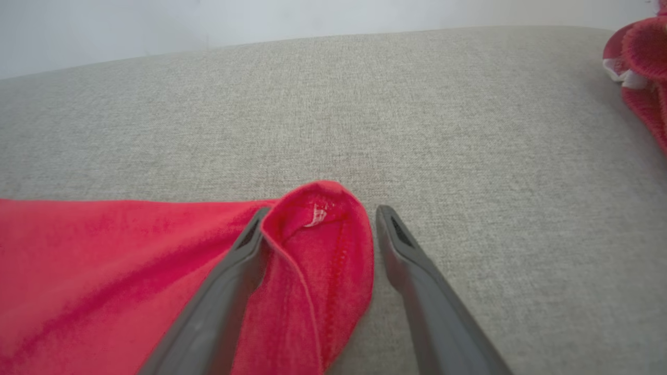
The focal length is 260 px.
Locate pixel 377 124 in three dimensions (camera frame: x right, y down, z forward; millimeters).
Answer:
(25, -47, 143)

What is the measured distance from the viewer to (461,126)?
0.139 metres

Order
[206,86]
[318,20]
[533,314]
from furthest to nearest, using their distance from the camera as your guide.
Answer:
[318,20] → [206,86] → [533,314]

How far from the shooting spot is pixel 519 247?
0.100 metres

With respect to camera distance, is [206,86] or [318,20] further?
[318,20]

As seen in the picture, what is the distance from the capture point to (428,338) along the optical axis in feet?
0.205

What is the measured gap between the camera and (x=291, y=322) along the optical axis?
0.284 feet

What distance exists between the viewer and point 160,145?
143 mm

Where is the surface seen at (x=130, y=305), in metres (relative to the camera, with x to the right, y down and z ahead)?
(-0.076, 0.037, 0.093)

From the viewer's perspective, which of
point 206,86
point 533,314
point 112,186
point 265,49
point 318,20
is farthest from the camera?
point 318,20

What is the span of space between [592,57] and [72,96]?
1.328 ft

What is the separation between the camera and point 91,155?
0.142 m

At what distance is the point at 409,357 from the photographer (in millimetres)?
82

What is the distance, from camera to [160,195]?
122mm

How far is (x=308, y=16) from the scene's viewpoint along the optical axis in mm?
365

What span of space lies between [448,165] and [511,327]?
7.3 centimetres

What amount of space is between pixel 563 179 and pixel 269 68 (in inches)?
7.64

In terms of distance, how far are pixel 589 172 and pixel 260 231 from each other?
15.6cm

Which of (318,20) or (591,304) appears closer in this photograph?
(591,304)

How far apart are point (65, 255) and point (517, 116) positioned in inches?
9.30

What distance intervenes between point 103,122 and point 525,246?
246 mm

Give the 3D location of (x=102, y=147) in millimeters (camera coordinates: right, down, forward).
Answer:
(-136, -35, 146)

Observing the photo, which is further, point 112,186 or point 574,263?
point 112,186
